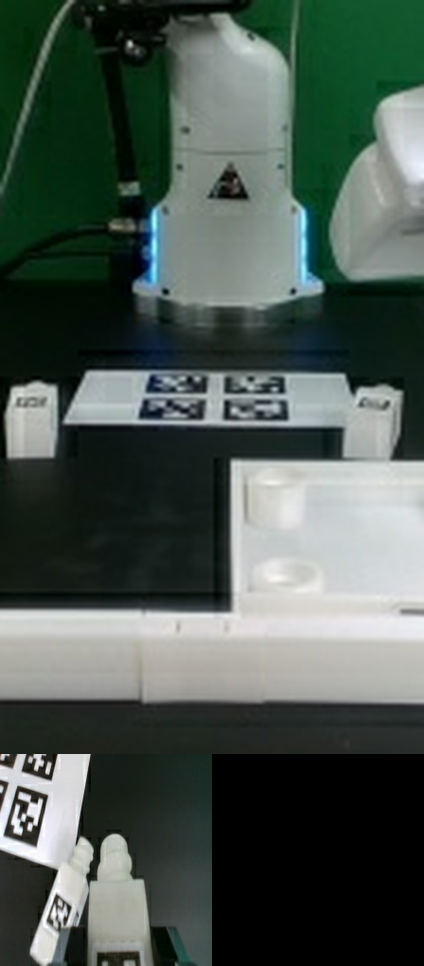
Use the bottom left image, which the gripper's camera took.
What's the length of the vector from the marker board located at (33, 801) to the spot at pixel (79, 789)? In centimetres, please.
Looks like 6.6 centimetres.
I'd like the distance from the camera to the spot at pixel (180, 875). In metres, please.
It's about 0.200 metres away.
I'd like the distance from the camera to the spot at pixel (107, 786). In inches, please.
Its depth is about 8.8 inches.
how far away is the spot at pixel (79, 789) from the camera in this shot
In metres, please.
That's 0.222 metres.
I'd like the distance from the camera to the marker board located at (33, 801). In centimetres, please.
I'd estimate 21.5 centimetres.
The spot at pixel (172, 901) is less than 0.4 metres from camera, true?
Yes.
